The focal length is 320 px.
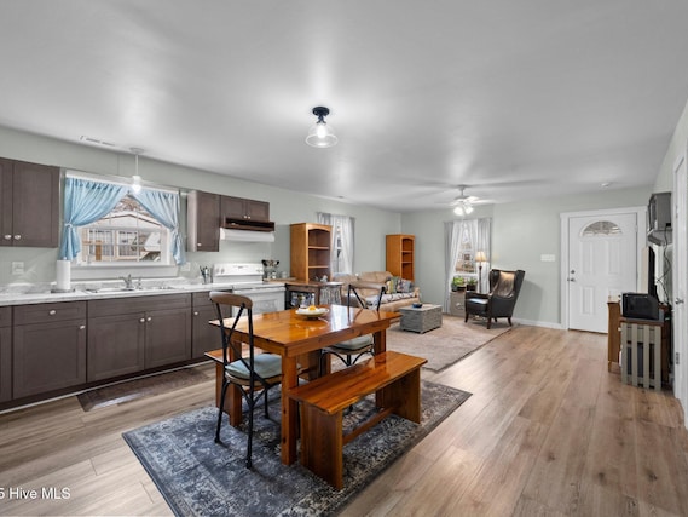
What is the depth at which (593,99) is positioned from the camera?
237 centimetres

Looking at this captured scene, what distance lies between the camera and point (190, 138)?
321cm

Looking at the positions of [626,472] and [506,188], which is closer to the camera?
[626,472]

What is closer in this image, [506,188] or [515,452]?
[515,452]

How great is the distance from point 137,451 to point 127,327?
1.56 meters

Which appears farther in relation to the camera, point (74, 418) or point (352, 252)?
point (352, 252)

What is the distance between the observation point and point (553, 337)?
207 inches

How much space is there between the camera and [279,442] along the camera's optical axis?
7.43ft

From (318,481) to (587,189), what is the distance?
19.8 feet

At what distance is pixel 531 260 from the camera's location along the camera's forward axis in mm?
6266

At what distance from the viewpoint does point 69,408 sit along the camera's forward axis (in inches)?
109

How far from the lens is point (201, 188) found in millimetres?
4428

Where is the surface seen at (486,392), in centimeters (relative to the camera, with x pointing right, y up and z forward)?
(140, -131, 307)

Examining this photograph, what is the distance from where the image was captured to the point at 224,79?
217cm

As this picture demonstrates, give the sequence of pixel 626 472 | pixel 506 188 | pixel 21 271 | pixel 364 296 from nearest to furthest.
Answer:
1. pixel 626 472
2. pixel 21 271
3. pixel 506 188
4. pixel 364 296

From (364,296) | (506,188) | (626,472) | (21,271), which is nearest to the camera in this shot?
(626,472)

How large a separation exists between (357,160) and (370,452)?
3.06 metres

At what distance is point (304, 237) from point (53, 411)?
3602 mm

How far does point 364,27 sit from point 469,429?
2766 millimetres

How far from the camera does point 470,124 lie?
2.82 metres

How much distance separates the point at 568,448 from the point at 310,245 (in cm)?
457

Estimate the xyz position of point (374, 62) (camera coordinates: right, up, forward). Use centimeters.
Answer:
(19, 120, 195)

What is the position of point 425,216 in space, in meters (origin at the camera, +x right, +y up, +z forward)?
(2.06, 1.07, 7.99)
